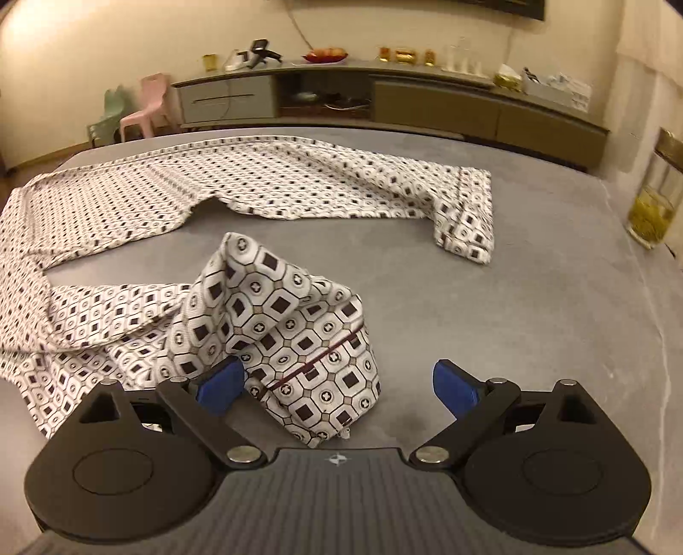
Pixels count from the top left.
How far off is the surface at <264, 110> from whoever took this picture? From the lens, the surface at <264, 110> is about 55.5 in away.
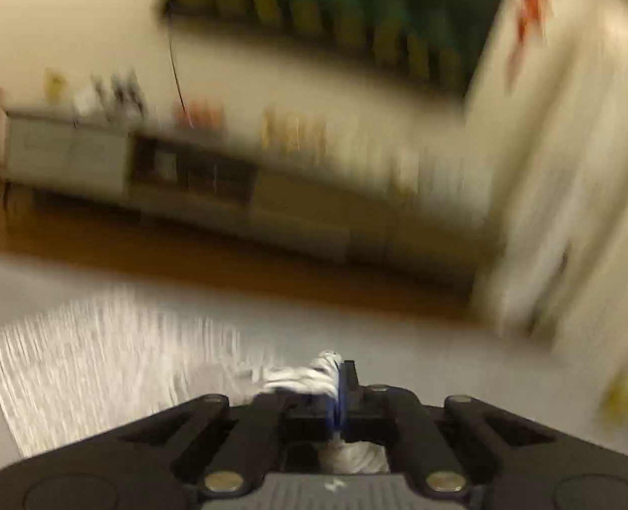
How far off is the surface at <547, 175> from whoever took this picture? From the lens, the surface at <547, 175> is about 58.5 in away.
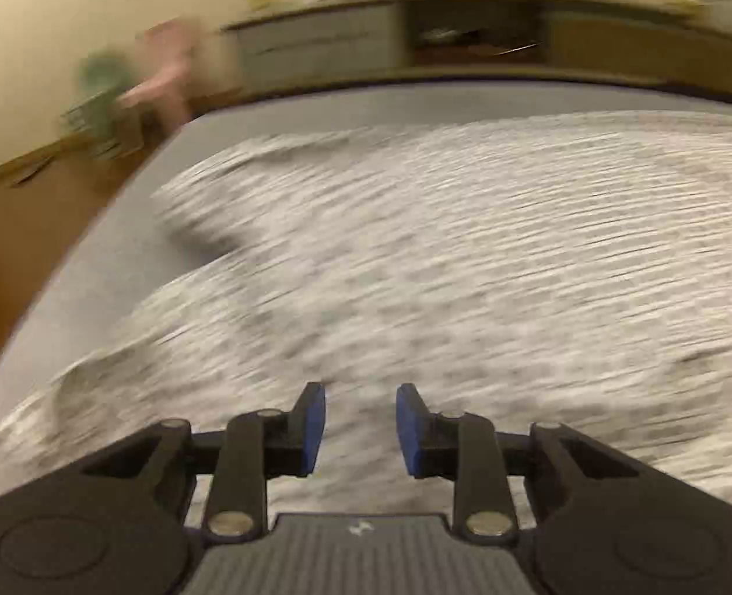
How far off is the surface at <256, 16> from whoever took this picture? From the lens, the surface at <256, 16> is about 49.3 in away.
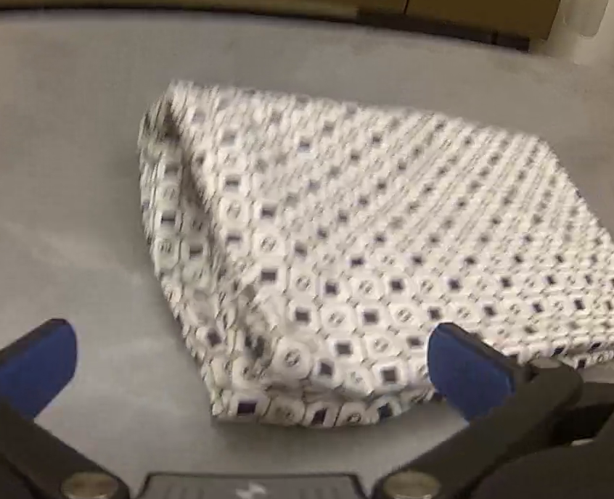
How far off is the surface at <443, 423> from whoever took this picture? From the lens, the surface at <443, 423> is about 9.1 in away.
